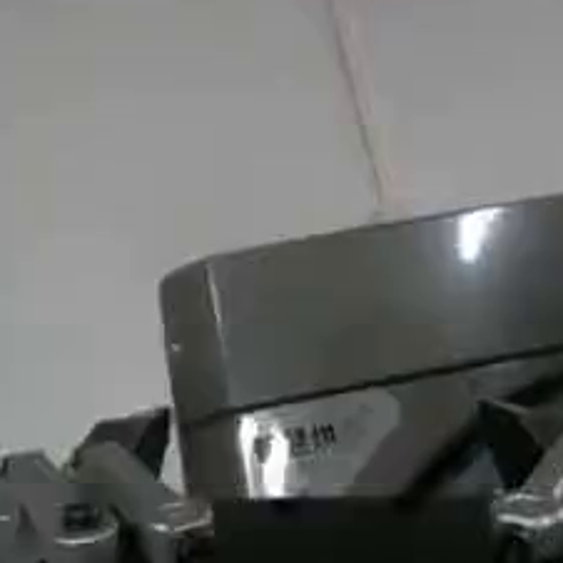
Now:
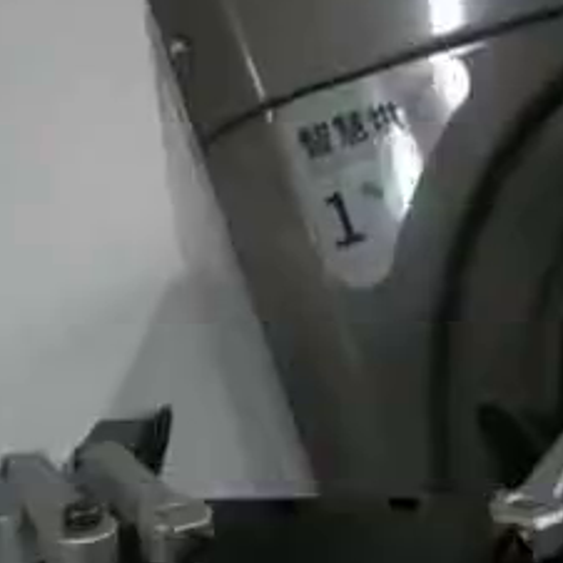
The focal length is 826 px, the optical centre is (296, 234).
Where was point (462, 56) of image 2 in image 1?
[400, 393]
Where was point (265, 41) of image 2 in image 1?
[244, 358]
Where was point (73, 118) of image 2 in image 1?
[131, 326]
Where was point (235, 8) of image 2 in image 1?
[226, 328]
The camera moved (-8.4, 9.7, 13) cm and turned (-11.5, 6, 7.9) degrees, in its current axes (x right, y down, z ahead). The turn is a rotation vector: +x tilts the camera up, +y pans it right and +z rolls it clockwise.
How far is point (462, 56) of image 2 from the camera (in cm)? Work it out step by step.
In image 1: (400, 393)
Lens distortion: small
Corrected for the turn = (400, 393) rotated by (11.5, -6, -7.9) degrees = (321, 216)
Parallax in y = 216 − 56 = 160 px
Pixels from centre = 216 − 234 = -18 px
Depth = (focal length × move down − pixels from centre × move ahead) ÷ parallax = (826 × 9.7 − (-18) × 13) ÷ 160 = (8012.2 − (-234)) ÷ 160 = 8246.2 ÷ 160 = 51.5 cm
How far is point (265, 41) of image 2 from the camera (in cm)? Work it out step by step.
In image 1: (244, 358)
Lens distortion: small
Corrected for the turn = (244, 358) rotated by (11.5, -6, -7.9) degrees = (163, 204)
Parallax in y = 204 − 41 = 163 px
Pixels from centre = 204 − 234 = -30 px
Depth = (focal length × move down − pixels from centre × move ahead) ÷ parallax = (826 × 9.7 − (-30) × 13) ÷ 163 = (8012.2 − (-390)) ÷ 163 = 8402.2 ÷ 163 = 51.5 cm
